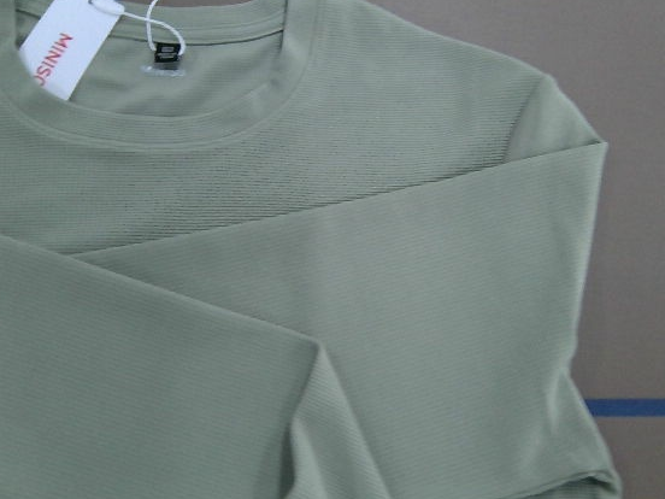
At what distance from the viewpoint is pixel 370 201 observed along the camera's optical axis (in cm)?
32.5

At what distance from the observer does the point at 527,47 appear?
365mm

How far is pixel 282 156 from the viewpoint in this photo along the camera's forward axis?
33.0 cm

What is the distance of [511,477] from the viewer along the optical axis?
292mm

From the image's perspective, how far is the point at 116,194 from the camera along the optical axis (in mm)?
315

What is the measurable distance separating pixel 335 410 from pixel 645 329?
190 mm

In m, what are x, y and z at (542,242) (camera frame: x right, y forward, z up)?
(0.123, 0.327, 0.004)

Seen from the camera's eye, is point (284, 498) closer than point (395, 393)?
Yes

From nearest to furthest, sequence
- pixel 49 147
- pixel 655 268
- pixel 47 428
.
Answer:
pixel 47 428 → pixel 49 147 → pixel 655 268

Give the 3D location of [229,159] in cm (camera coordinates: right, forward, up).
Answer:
(-6.0, 32.6, 5.3)

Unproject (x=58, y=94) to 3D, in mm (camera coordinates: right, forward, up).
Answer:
(-159, 323, 90)

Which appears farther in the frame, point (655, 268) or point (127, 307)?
point (655, 268)

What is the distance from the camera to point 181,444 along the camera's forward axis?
28.5 centimetres

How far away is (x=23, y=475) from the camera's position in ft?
0.89

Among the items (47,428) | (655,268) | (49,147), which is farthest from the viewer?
(655,268)

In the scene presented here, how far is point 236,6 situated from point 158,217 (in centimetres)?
14.4

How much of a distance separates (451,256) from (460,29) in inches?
6.01

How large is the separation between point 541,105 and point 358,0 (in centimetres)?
13.2

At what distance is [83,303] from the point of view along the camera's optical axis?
29.5 centimetres

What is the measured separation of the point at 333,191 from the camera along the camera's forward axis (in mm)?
328

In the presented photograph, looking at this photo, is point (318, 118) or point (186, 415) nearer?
point (186, 415)

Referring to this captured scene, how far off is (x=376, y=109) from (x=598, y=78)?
15.0cm

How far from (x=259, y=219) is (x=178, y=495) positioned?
150mm
